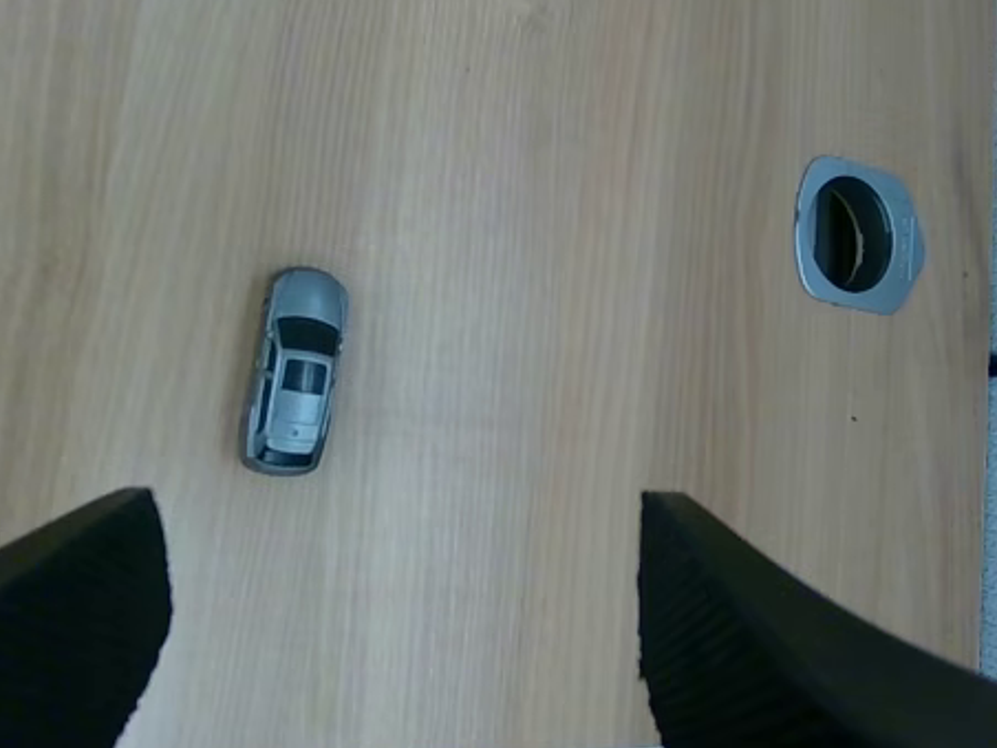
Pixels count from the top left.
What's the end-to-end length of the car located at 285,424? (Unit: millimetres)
67mm.
